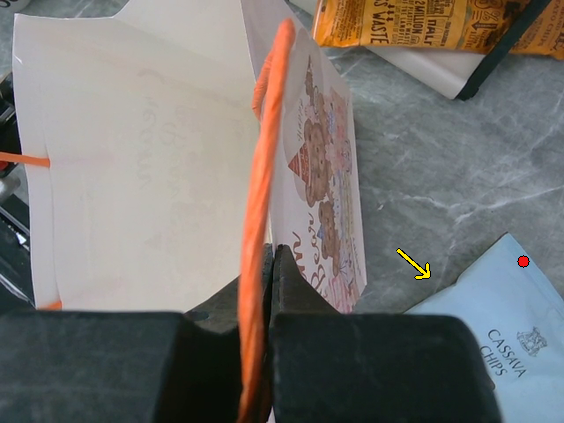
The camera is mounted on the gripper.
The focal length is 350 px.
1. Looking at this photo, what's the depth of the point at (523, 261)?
362 millimeters.
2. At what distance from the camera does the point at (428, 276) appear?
398 millimeters.
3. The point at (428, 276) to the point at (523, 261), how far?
96 millimeters.
